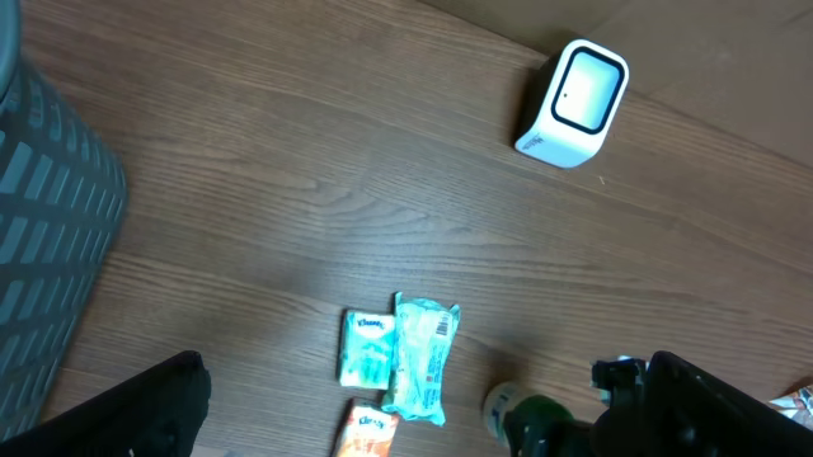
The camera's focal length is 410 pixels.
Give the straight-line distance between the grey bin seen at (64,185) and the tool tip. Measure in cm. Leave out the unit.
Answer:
28.5
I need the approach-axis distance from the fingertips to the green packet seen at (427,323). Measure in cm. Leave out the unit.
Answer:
28.4
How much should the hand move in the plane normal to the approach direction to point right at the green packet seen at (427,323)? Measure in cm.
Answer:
right: 2.1, down: 21.3
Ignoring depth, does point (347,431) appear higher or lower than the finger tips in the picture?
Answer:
lower
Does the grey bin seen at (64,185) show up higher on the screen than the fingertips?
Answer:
yes
